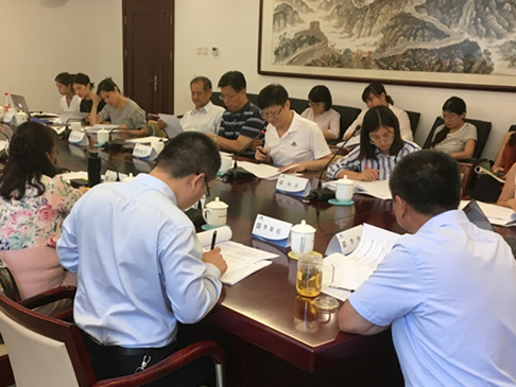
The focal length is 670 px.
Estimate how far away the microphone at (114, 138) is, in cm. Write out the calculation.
Edges: (99, 146), (124, 146)
Physical size across the line of sight ≈ 19.0 cm
Apparent size = 124 - 99 = 25 px
Depth = focal length × physical size / apparent size = 670 × 19.0 / 25 = 509.2 cm
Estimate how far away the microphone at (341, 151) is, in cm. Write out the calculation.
Edges: (355, 129), (327, 202)
Physical size across the line of sight ≈ 42.6 cm
Apparent size = √((355 - 327)² + (202 - 129)²) = 78 px
Depth = focal length × physical size / apparent size = 670 × 42.6 / 78 = 365.9 cm
